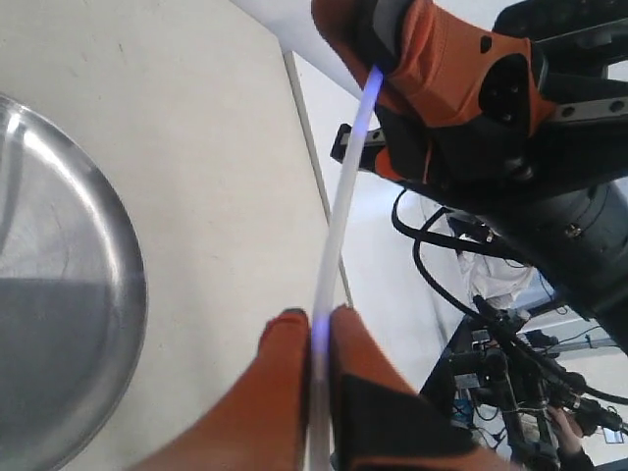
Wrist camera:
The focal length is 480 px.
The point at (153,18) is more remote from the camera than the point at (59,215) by 20 cm.
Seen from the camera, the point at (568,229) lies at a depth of 24 cm.
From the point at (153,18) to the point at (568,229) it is 51 cm.
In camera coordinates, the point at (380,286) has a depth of 102 cm.
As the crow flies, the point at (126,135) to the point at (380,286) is 67 cm.
